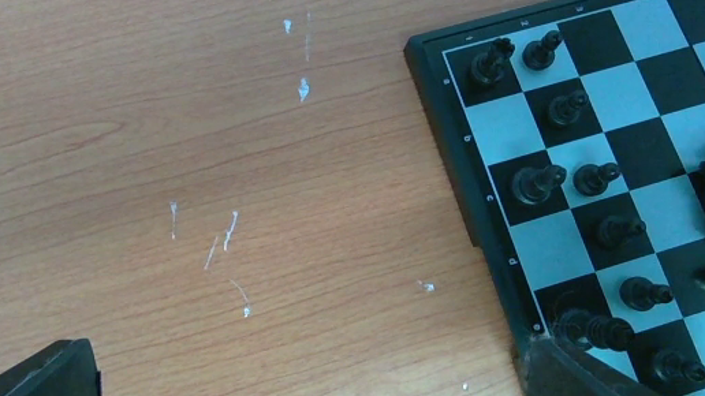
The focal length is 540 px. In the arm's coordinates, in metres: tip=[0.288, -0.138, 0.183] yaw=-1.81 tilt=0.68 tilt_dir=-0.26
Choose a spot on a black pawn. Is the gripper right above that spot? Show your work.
Black pawn: pixel (538, 55)
Where the gripper would land: (306, 334)
Offset right in the image ≈ 0.117 m
Offset up in the image ≈ 0.137 m
Image right, in the arm's axes = (cos(yaw), sin(yaw)) = (cos(-1.81), sin(-1.81)) = (-0.237, -0.972)
Image up, in the arm's axes = (-sin(yaw), cos(yaw)) = (0.972, -0.237)
Move = offset right × image right + offset up × image up = 0.117 × (-0.237, -0.972) + 0.137 × (0.972, -0.237) = (0.105, -0.146) m
Target = tip + move = (0.288, -0.138) + (0.105, -0.146) = (0.393, -0.284) m
Length of the move = √(0.105² + (-0.146)²) = 0.180 m
Lined up (within 0.02 m)? 0.180 ≥ 0.02, so no
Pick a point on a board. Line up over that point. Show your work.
Board: pixel (657, 44)
Where the gripper would land: (306, 334)
Offset right in the image ≈ 0.184 m
Offset up in the image ≈ 0.147 m
Image right, in the arm's axes = (cos(yaw), sin(yaw)) = (cos(-1.81), sin(-1.81)) = (-0.237, -0.972)
Image up, in the arm's axes = (-sin(yaw), cos(yaw)) = (0.972, -0.237)
Move = offset right × image right + offset up × image up = 0.184 × (-0.237, -0.972) + 0.147 × (0.972, -0.237) = (0.099, -0.214) m
Target = tip + move = (0.288, -0.138) + (0.099, -0.214) = (0.387, -0.352) m
Length of the move = √(0.099² + (-0.214)²) = 0.236 m
Lined up to begin with (within 0.02 m)? 0.236 ≥ 0.02, so no
